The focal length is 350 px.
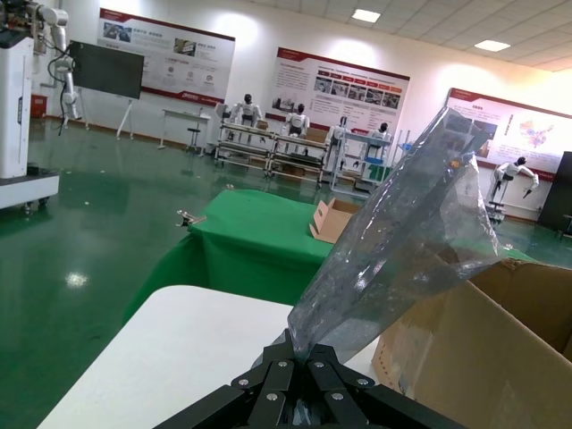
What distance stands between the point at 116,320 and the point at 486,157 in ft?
30.56

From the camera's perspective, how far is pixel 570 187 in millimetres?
7823

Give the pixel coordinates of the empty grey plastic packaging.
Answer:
(402, 241)

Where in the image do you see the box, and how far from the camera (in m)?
[483, 348], 0.236 m

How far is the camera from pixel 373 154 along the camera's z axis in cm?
771.6

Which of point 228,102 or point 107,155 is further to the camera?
point 228,102

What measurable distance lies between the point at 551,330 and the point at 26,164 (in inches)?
118.15

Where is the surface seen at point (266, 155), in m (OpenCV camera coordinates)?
(-0.346, -1.188, 7.207)

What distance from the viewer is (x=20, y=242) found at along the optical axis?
82.02 inches

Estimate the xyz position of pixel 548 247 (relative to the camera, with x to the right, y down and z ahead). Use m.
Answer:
(4.703, 0.606, 6.161)

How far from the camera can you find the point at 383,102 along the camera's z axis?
8.56 meters

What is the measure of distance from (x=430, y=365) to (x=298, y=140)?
6.78 meters

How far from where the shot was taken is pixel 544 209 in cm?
843.0

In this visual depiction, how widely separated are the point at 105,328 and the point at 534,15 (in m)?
7.83

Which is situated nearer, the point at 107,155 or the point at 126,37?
the point at 107,155

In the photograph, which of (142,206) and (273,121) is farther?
(273,121)

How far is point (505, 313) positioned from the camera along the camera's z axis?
0.735 ft

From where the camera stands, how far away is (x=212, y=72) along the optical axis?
854.3cm

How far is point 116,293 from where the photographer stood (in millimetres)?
1789
